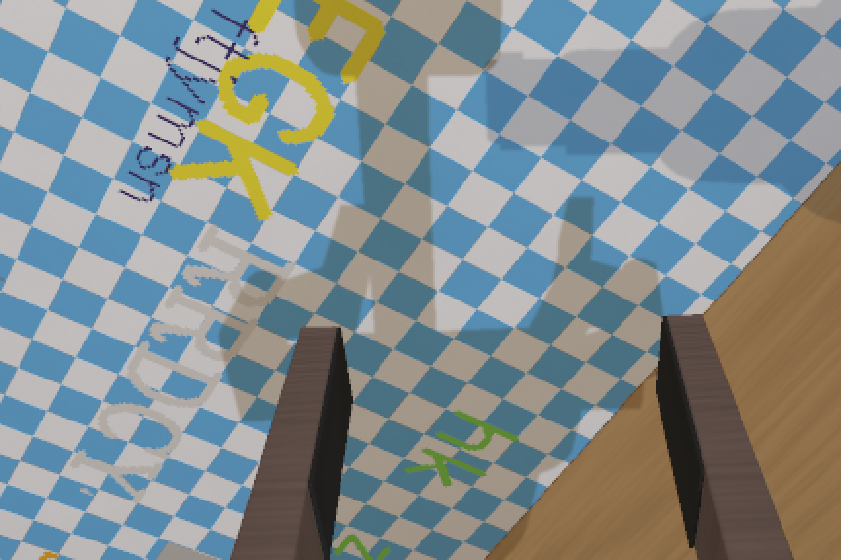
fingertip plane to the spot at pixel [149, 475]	7.8 cm
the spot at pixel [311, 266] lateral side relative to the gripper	left
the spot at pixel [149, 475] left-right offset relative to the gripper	left by 10.1 cm
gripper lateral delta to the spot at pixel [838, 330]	right by 9.0 cm
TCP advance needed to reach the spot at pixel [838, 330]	8.0 cm
